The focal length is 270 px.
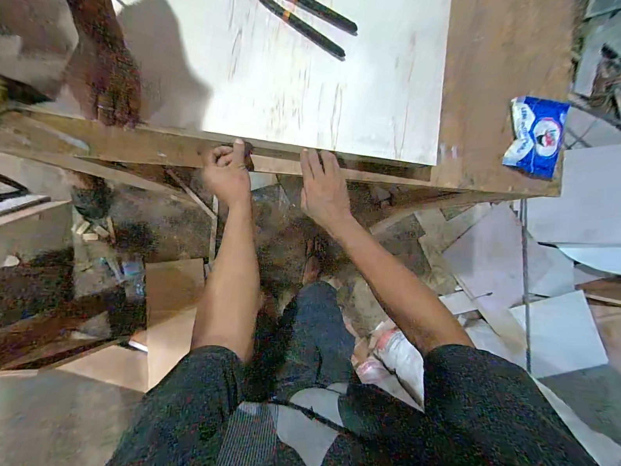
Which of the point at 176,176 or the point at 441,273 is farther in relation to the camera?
the point at 441,273

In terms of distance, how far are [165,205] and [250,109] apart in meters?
0.978

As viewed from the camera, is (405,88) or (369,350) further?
(369,350)

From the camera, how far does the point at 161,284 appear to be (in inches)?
50.84

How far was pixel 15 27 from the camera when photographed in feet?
1.371

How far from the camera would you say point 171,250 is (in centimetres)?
130.5

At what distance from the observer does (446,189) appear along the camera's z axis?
0.608m

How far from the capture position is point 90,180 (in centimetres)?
116.0

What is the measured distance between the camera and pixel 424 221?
5.254 feet

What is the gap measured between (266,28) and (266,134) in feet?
0.626

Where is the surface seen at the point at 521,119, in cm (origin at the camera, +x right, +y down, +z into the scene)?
(47.6, -25.7, 60.6)

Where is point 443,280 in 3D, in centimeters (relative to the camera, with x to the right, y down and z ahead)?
(76.7, 27.2, 154.9)

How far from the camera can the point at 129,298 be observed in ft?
4.057

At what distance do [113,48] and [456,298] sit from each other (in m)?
1.829

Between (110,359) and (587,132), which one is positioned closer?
(110,359)

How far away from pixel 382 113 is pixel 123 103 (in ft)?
1.515

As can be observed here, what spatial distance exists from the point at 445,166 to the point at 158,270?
128.0 cm

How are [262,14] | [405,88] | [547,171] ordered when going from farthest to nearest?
[547,171]
[405,88]
[262,14]

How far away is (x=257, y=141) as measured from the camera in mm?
494

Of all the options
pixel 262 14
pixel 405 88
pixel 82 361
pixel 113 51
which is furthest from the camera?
pixel 82 361

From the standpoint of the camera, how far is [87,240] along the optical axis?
123.3 cm

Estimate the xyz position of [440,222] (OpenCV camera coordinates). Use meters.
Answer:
(0.772, -0.064, 1.591)

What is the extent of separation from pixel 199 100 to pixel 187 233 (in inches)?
37.16
